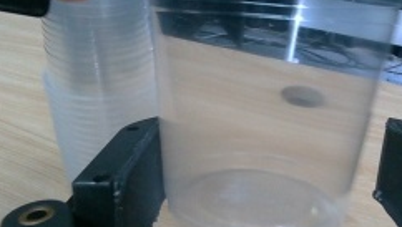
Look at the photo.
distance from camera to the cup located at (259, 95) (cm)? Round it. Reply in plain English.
From where the picture was taken, the cup located at (259, 95) is about 9 centimetres away.

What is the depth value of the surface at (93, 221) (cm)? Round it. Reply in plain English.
The estimated depth of the surface at (93, 221) from the camera is 7 centimetres.

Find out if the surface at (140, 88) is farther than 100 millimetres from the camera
Yes.

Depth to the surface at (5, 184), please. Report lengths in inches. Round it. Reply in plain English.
In this image, the depth of the surface at (5, 184) is roughly 11 inches.

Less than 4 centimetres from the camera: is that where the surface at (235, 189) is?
No.

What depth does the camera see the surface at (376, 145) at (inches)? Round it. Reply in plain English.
The depth of the surface at (376, 145) is 13 inches.

